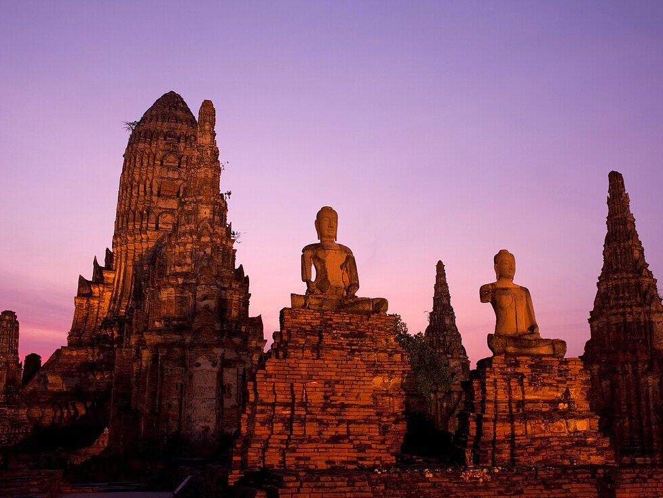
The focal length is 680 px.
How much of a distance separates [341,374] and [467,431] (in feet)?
8.68

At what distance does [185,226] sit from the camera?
30.3 meters

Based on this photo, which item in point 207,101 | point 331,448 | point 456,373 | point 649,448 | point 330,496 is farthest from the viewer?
point 456,373

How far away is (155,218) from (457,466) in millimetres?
41141

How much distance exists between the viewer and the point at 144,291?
140 feet

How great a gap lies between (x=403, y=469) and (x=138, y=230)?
4129 centimetres

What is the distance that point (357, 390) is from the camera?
11.9 meters

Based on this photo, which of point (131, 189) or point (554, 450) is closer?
point (554, 450)

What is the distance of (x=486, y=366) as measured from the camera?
12643 millimetres

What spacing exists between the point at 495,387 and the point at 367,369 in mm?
2415

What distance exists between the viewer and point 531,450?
39.7 ft

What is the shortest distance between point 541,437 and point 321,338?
4439 mm

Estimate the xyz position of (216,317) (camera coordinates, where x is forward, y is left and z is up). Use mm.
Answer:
(27974, 4746, -2836)

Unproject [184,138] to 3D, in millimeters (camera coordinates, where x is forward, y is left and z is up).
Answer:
(52145, 11303, 8474)

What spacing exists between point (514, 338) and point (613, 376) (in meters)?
16.7

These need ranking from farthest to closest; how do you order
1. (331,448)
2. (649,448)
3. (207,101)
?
(207,101)
(649,448)
(331,448)

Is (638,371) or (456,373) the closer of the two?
(638,371)

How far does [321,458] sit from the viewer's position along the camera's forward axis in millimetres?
11212

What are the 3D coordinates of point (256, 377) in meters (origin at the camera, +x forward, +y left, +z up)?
(11.44, 1.27, -2.17)

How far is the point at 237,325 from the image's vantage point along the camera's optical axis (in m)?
28.3

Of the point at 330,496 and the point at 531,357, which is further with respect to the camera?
the point at 531,357

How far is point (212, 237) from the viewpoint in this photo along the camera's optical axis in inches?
1190

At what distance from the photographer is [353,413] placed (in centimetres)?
1165
